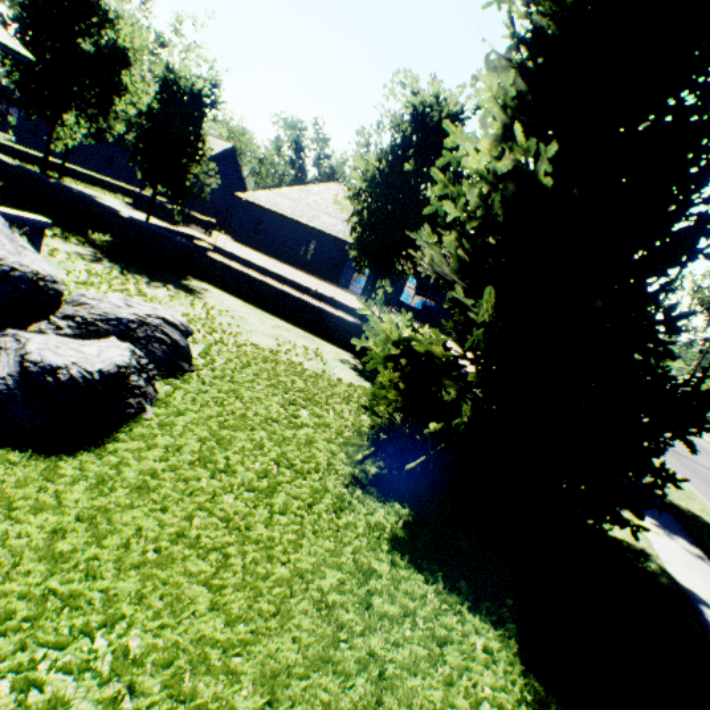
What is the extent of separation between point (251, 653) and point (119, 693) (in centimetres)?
68

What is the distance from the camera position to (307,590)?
10.2ft

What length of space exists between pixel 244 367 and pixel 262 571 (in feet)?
15.2

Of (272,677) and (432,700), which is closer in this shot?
(272,677)

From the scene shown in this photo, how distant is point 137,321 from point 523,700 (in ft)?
19.1

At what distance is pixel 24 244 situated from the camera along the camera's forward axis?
4963 mm

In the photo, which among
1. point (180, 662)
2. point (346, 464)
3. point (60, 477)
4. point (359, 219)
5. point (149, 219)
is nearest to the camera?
point (180, 662)

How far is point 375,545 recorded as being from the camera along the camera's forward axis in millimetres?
3887

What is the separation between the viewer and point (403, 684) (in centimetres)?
262

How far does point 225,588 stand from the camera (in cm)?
292

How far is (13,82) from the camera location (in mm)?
16288

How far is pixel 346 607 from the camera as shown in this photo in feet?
10.1

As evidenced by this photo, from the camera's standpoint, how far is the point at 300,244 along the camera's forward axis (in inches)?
1380

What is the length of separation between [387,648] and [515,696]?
983 millimetres

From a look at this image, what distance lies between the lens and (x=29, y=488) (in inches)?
122

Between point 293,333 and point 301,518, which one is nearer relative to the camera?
point 301,518

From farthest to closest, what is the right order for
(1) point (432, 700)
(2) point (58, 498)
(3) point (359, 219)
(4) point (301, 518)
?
1. (3) point (359, 219)
2. (4) point (301, 518)
3. (2) point (58, 498)
4. (1) point (432, 700)

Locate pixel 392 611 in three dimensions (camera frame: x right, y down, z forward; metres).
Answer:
(0.30, 1.99, 3.17)

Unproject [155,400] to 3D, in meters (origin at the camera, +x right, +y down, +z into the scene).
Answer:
(-2.31, 0.54, 5.07)

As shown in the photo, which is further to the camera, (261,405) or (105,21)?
(105,21)

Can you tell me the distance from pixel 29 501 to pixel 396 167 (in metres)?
11.2

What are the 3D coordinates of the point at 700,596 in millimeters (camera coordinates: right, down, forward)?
(4649, 3252, 5273)

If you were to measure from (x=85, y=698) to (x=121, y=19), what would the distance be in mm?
21858
